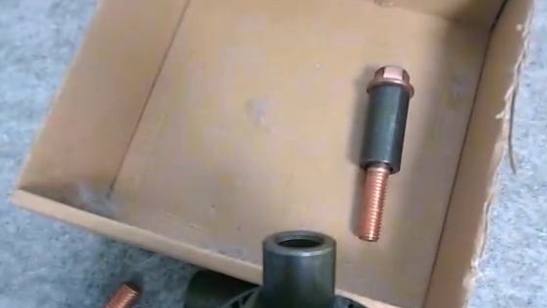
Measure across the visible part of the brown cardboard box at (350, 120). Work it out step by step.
Real size ≈ 15.7 cm
Edge pixels: (82, 42), (499, 163)
Apparent size = √((499 - 82)² + (163 - 42)²) = 434 px
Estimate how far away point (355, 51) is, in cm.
21.4
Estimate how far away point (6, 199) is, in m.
0.21
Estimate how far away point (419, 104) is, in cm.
20.6
